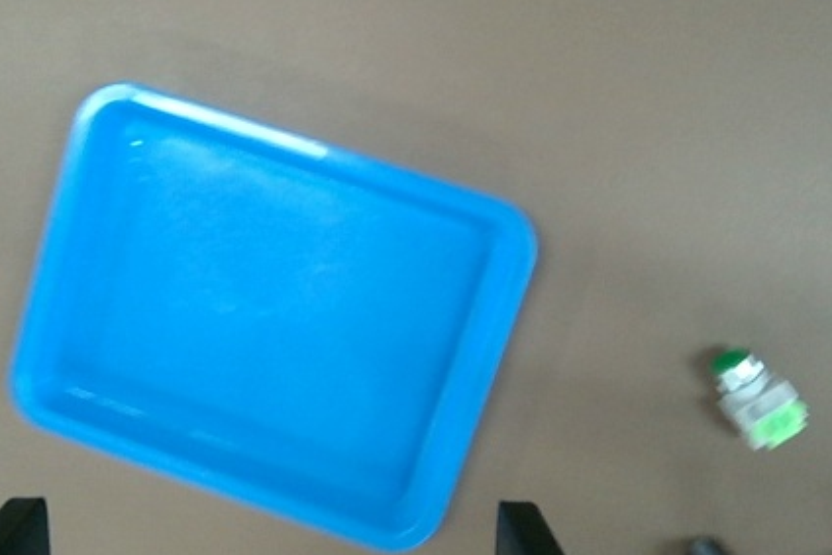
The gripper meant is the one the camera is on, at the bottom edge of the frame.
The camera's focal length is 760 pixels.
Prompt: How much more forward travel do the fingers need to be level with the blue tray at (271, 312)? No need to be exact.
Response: It's 40 centimetres.

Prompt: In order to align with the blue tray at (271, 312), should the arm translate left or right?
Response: Confirmed: left.

